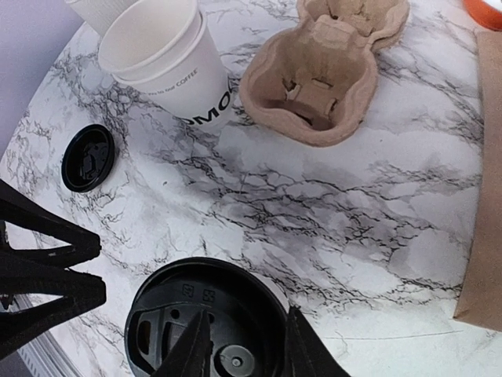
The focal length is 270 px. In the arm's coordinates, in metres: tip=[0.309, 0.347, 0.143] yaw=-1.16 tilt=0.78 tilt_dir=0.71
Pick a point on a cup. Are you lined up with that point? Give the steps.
Cup: at (154, 31)
Where the gripper would land, going straight down: (252, 319)
Offset right in the picture ≈ -0.066 m
Offset up in the picture ≈ 0.173 m
Picture right, in the arm's axes = (cos(yaw), sin(yaw)) = (cos(-1.16), sin(-1.16)) = (0.399, -0.917)
Picture up, in the arm's axes = (-sin(yaw), cos(yaw)) = (0.917, 0.399)
Move = offset right × picture right + offset up × picture up = -0.066 × (0.399, -0.917) + 0.173 × (0.917, 0.399) = (0.132, 0.130) m
Target = tip + move = (0.309, 0.347) + (0.132, 0.130) = (0.441, 0.477) m
Distance to move = √(0.132² + 0.130²) = 0.185 m
Lined up (within 0.02 m)? 0.185 ≥ 0.02, so no
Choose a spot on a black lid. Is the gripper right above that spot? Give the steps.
Black lid: at (89, 155)
Where the gripper would land, going straight down: (252, 319)
Offset right in the picture ≈ -0.248 m
Offset up in the picture ≈ 0.153 m
Picture right, in the arm's axes = (cos(yaw), sin(yaw)) = (cos(-1.16), sin(-1.16)) = (0.399, -0.917)
Picture up, in the arm's axes = (-sin(yaw), cos(yaw)) = (0.917, 0.399)
Move = offset right × picture right + offset up × picture up = -0.248 × (0.399, -0.917) + 0.153 × (0.917, 0.399) = (0.041, 0.288) m
Target = tip + move = (0.309, 0.347) + (0.041, 0.288) = (0.350, 0.635) m
Distance to move = √(0.041² + 0.288²) = 0.291 m
Lined up (within 0.02 m)? 0.291 ≥ 0.02, so no
